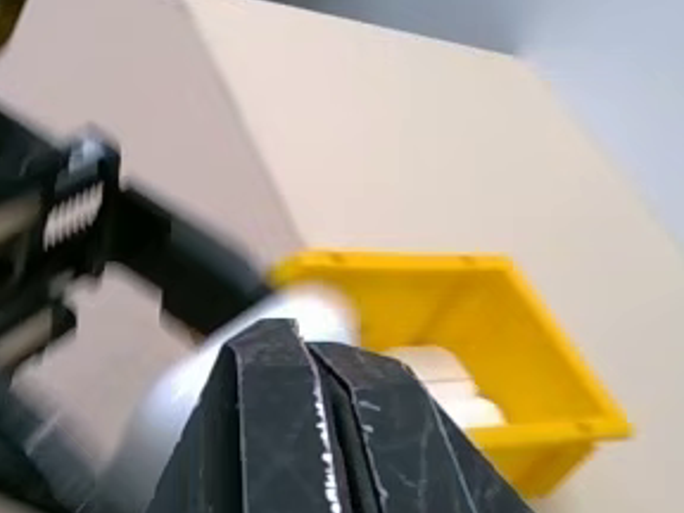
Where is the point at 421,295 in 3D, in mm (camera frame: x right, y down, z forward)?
(39, 20, 480)

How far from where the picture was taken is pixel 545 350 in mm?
502

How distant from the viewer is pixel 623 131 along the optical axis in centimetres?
87.9

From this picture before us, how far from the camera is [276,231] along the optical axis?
581mm

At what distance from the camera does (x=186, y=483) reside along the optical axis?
6.8 centimetres

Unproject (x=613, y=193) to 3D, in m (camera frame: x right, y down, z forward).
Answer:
(0.239, -0.055, 0.870)

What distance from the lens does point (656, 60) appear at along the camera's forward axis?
0.86m

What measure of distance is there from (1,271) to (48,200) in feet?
0.06

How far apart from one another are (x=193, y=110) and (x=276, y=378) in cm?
58.5

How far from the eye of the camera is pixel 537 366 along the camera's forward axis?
1.653 feet

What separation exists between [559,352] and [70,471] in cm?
37.0

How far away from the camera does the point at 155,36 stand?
0.70 m

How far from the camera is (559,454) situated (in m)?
0.44

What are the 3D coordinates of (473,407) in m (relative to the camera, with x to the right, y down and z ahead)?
(0.067, 0.078, 0.490)

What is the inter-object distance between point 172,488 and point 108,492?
103 mm

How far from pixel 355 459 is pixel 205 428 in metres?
0.01

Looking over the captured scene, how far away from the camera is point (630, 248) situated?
0.80m
